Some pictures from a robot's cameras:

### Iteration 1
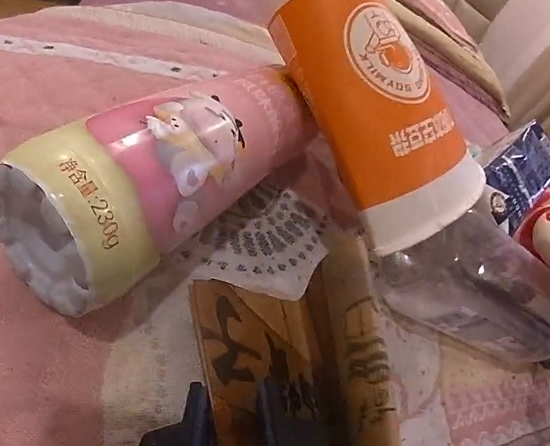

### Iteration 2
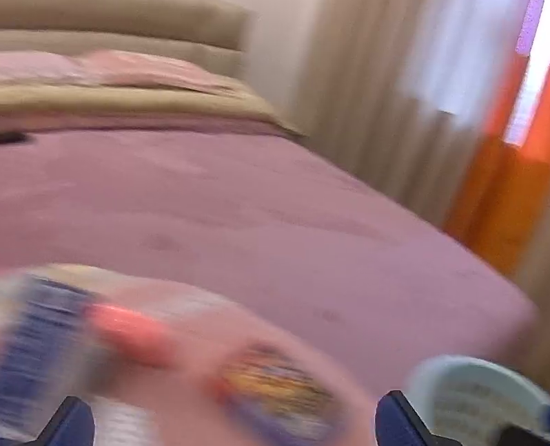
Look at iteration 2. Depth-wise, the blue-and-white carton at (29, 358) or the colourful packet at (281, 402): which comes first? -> The blue-and-white carton
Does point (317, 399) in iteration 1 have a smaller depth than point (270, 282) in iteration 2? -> Yep

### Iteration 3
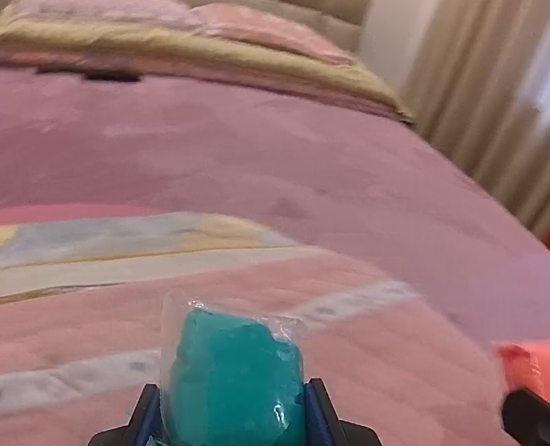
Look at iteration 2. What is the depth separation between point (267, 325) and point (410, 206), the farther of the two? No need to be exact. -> 1.78 m
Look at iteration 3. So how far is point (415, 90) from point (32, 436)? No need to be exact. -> 2.75 m
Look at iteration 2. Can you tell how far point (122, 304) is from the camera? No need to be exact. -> 0.32 m
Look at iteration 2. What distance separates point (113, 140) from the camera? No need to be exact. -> 1.36 m
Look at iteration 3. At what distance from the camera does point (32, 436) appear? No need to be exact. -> 0.14 m
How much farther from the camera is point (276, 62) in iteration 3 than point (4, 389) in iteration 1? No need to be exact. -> 1.44 m
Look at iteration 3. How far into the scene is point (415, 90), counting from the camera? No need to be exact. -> 2.52 m
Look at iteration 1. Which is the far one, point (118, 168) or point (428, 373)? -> Point (428, 373)
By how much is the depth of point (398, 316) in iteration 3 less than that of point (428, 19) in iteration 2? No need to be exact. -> 1.67 m
